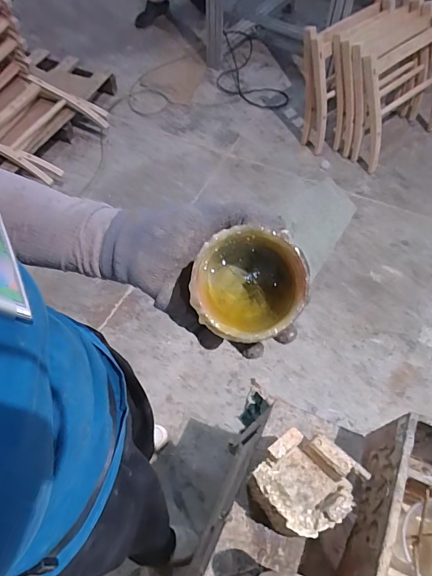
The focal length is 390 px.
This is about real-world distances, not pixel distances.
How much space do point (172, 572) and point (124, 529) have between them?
0.750 metres

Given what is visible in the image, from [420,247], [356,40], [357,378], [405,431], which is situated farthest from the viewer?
[356,40]

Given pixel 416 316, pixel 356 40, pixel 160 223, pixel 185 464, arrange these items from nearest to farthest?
pixel 160 223
pixel 185 464
pixel 416 316
pixel 356 40

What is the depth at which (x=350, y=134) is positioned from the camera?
217.7 centimetres

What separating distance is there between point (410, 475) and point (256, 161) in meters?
1.879

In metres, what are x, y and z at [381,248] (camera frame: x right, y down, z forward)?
(0.702, -0.154, 1.757)

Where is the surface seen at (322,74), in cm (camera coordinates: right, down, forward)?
(48.0, -96.1, 198.4)

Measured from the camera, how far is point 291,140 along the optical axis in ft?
7.252

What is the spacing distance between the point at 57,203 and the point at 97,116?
2063 millimetres

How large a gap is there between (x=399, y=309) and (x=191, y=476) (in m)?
1.019

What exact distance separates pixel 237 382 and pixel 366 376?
45.7 centimetres

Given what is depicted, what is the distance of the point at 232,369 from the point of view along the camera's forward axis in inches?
54.25

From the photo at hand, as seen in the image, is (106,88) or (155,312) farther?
(106,88)

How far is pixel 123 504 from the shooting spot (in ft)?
1.398

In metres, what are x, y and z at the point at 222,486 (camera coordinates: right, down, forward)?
(0.020, 0.628, 1.152)

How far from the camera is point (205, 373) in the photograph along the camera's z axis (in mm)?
1375

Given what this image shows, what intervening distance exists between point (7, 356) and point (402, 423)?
55.3cm

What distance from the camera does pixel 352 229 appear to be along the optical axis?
1.789 metres

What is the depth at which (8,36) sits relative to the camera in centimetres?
233.9

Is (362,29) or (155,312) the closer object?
(155,312)

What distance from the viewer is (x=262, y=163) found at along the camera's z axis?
215.7cm

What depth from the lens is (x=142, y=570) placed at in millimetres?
1033
